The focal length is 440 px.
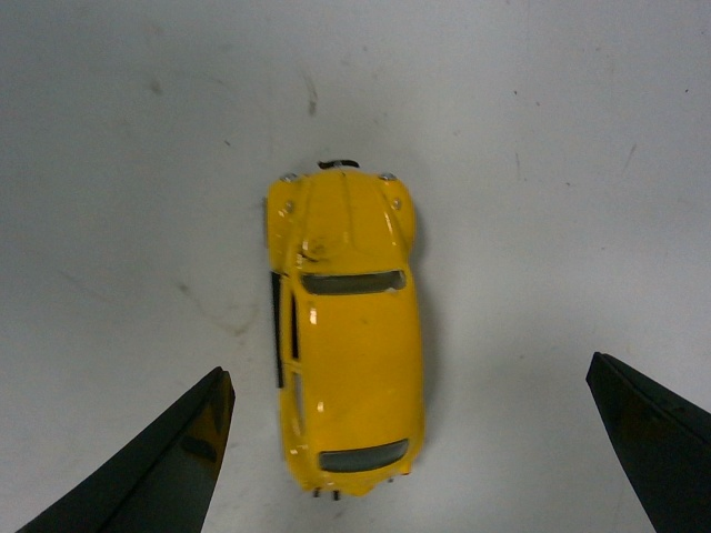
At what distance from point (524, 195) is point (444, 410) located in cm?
9.1

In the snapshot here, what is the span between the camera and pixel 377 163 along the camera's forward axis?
0.165 meters

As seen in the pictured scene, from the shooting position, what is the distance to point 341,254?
4.91 inches

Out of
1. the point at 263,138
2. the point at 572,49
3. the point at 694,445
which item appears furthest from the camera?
the point at 572,49

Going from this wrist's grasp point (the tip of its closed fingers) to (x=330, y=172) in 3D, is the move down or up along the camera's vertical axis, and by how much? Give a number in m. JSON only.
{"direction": "up", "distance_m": 0.053}

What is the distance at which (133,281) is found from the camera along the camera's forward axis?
5.63 inches

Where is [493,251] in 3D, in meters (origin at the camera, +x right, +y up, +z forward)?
(0.054, 0.008, 0.175)

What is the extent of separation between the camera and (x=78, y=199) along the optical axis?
14.0 centimetres

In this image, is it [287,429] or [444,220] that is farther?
[444,220]

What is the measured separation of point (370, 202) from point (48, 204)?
0.101 m

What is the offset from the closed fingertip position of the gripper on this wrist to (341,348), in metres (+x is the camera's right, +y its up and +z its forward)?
(-0.012, 0.002, 0.018)

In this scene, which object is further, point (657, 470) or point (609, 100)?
point (609, 100)

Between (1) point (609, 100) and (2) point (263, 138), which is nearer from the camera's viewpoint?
(2) point (263, 138)

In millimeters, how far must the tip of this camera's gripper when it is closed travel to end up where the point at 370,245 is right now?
40

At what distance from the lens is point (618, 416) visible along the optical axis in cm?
8.9

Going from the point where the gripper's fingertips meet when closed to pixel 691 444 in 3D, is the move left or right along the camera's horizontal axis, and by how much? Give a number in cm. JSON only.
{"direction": "right", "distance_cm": 4.7}

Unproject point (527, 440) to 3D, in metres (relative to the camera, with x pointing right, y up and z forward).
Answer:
(0.068, -0.067, 0.174)

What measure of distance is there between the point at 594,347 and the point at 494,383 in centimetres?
4.8

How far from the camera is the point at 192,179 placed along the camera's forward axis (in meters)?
0.149

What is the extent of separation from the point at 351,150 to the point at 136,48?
0.261 feet

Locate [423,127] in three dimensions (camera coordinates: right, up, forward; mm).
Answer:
(26, 56, 170)

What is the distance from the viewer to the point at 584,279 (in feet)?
0.603

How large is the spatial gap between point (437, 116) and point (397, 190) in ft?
0.174

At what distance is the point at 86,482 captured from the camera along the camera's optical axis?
0.218ft

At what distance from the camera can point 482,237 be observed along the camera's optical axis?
0.570 ft

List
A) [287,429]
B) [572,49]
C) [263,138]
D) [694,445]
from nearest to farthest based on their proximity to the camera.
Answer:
[694,445] → [287,429] → [263,138] → [572,49]

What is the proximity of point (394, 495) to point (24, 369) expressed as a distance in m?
0.130
